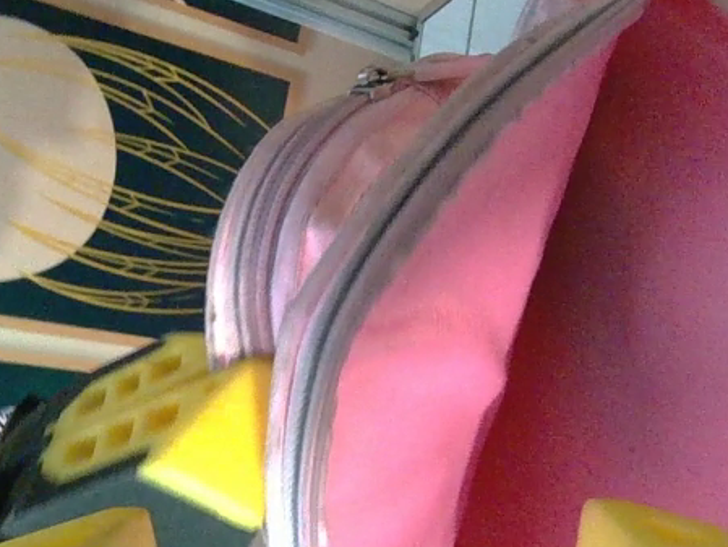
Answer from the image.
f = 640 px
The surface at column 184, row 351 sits seventeen centimetres from the camera.
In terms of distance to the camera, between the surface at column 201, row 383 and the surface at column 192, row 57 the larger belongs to the surface at column 192, row 57.
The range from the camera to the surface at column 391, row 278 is eleven centimetres.
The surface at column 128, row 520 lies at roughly eight centimetres from the camera.
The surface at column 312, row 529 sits twelve centimetres from the camera.
